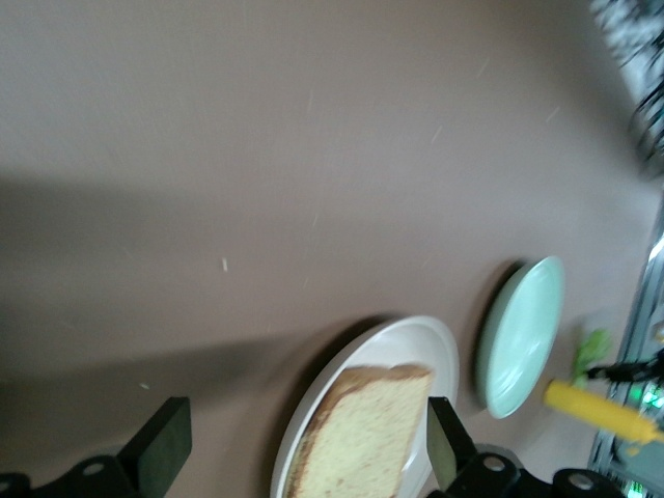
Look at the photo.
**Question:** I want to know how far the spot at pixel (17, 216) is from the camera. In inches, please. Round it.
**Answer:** Maybe 6 inches.

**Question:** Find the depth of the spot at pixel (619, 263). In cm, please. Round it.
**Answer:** 96 centimetres from the camera.

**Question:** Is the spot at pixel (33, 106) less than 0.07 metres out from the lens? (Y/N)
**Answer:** N

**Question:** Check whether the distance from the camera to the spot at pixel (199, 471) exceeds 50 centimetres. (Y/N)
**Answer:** N

